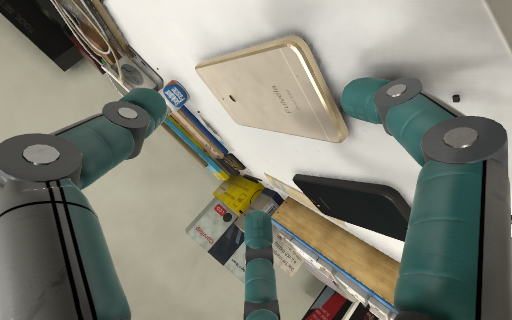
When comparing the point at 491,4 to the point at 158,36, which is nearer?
the point at 491,4

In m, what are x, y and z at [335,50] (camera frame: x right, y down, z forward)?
(0.040, -0.055, 0.127)

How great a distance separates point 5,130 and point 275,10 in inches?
30.31

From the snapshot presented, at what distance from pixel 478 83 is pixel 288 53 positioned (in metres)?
0.083

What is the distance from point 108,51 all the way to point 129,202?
417mm

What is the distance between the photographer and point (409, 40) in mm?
99

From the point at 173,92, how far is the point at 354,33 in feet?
0.932

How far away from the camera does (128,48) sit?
38.4 cm

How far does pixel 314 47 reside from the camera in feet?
0.443

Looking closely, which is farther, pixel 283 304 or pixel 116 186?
pixel 283 304

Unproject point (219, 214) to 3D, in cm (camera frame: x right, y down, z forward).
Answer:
(-7.7, 11.4, 53.5)

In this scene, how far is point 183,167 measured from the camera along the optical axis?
75.4 cm

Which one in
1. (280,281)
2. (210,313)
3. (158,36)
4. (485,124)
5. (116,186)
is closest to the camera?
(485,124)

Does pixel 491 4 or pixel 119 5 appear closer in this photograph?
pixel 491 4

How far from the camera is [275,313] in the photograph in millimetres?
125

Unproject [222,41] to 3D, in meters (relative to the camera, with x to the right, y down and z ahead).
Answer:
(-0.025, -0.090, 0.194)

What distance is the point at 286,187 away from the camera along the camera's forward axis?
0.378m

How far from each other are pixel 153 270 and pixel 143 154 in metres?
0.329

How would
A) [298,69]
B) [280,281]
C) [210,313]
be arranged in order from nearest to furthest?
[298,69] → [210,313] → [280,281]

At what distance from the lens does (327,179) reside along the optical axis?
24.5 centimetres

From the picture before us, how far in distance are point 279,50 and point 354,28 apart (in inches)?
1.68

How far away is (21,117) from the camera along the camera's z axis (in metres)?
0.619

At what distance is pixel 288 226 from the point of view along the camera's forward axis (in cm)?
37.7
